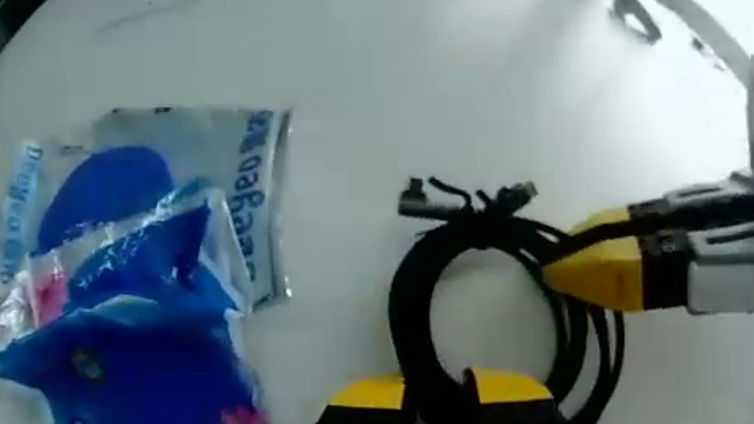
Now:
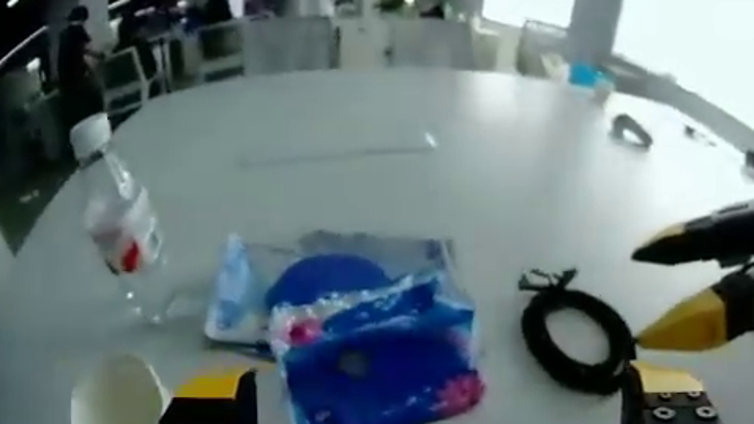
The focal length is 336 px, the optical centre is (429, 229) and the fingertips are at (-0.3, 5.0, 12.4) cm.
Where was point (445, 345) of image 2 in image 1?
[214, 351]
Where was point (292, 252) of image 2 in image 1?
[81, 150]
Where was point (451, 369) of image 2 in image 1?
[228, 394]
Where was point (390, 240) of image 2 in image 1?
[203, 115]
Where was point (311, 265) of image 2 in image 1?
[93, 170]
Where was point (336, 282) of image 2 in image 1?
[107, 200]
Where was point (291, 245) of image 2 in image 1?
[83, 137]
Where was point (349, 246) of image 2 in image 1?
[144, 132]
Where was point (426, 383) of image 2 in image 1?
[194, 412]
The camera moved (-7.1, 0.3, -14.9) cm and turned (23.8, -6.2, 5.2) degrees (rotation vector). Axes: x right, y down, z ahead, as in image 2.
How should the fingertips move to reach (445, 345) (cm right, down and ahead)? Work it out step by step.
Same point in image 1: (214, 351)
Lens distortion: too large to triangulate
Estimated depth ≈ 21.7 cm
Right of the camera ≈ 1.1 cm
Down from the camera ≈ 7.9 cm
From the fingertips = (right, down, depth) - fingertips = (1.1, 7.9, 21.7) - (-0.3, 5.0, 12.4) = (1.4, 2.9, 9.3) cm
Is that point where the fingertips would close? no
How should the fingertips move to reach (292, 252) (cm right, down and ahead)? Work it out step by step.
Same point in image 1: (81, 150)
Lens distortion: too large to triangulate
Estimated depth ≈ 28.6 cm
Right of the camera ≈ -12.4 cm
Down from the camera ≈ 2.1 cm
From the fingertips = (right, down, depth) - fingertips = (-12.4, 2.1, 28.6) - (-0.3, 5.0, 12.4) = (-12.1, -2.9, 16.2) cm
Is that point where the fingertips would close? no
